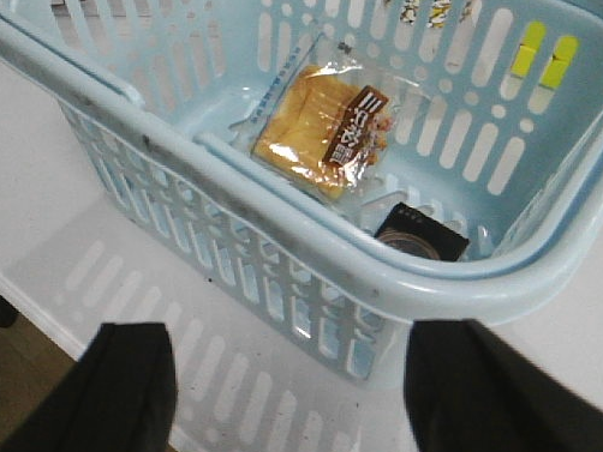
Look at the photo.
Give me the direct distance from the spot at pixel (487, 140) to the spot at pixel (569, 383). Answer in centimeters. Roughly is fine. Format: JSON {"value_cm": 16}
Q: distance between the spot at pixel (129, 309) and the spot at pixel (268, 74)? Answer in centimeters. Roughly is fine. Format: JSON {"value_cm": 22}
How far is the spot at pixel (129, 309) from where the picture was taken? Answer in centimeters. Roughly is fine. Format: JSON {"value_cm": 39}
Taking 20 cm as the threshold, is the spot at pixel (569, 383) beyond it from the camera? Format: JSON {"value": true}
